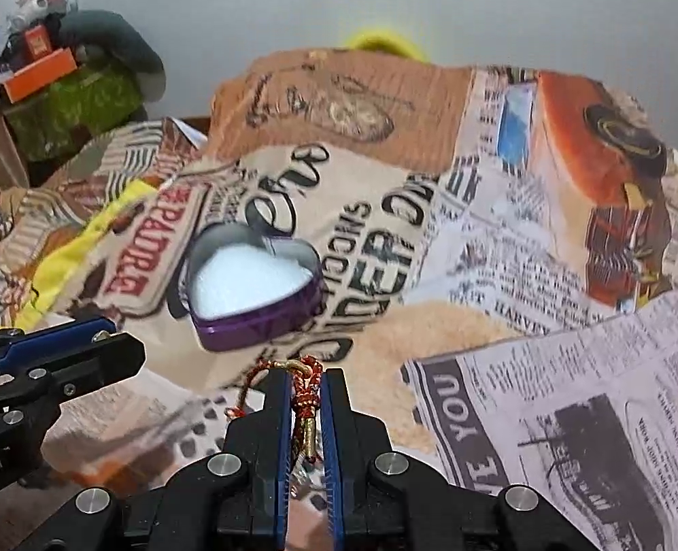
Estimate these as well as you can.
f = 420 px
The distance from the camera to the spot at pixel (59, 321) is 280 mm.
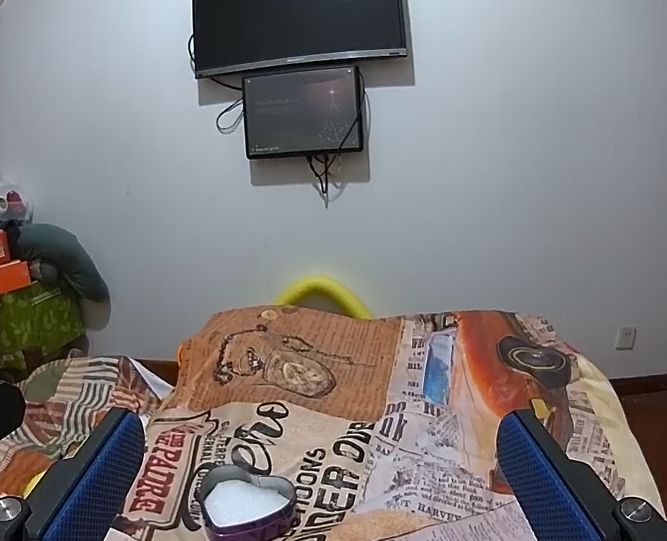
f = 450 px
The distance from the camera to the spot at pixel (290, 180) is 1563 mm.
